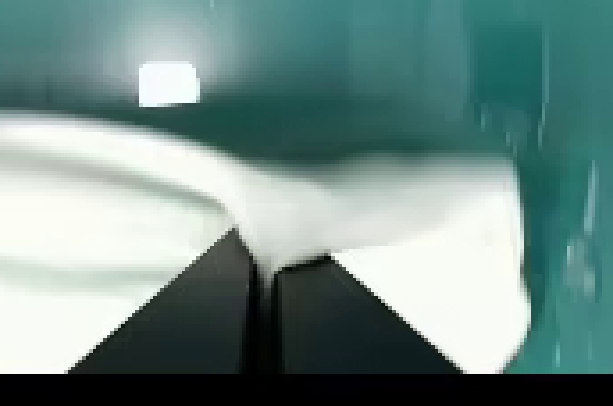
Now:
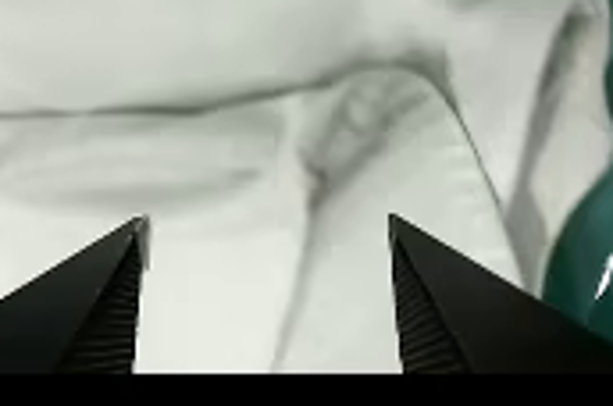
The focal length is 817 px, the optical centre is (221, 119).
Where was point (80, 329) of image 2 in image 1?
on the gripper
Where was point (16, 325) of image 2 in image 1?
on the gripper
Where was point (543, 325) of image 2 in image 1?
on the gripper
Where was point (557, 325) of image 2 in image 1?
on the gripper
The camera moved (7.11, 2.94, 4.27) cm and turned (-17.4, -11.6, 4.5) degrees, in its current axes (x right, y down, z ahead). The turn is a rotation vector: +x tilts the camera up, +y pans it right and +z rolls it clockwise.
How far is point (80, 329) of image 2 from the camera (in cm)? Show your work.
Same point in image 1: it moves with the camera, so can't triangulate
Depth: about 12.6 cm
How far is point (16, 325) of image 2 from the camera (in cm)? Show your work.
Same point in image 1: it moves with the camera, so can't triangulate
Depth: about 11.7 cm
